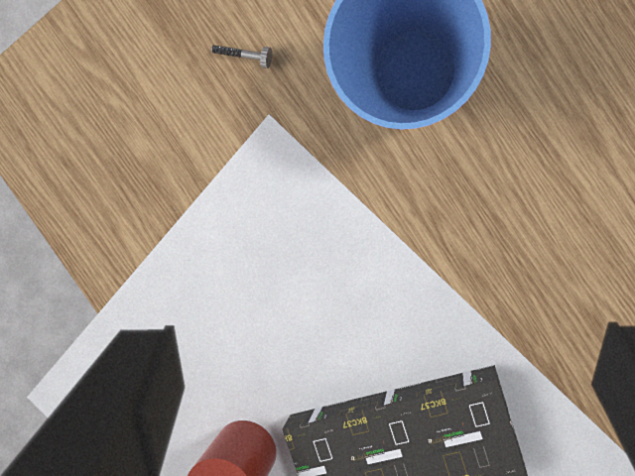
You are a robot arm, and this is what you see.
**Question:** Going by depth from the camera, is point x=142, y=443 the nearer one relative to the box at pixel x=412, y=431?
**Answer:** yes

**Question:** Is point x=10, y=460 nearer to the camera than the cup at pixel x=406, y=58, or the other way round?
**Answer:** the cup at pixel x=406, y=58

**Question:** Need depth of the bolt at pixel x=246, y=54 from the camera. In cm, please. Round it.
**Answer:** approx. 42cm

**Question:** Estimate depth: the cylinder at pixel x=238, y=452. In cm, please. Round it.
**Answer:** approx. 43cm

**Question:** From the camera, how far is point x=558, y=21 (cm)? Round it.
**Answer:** approx. 39cm

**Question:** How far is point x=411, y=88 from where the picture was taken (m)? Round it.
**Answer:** approx. 0.41m

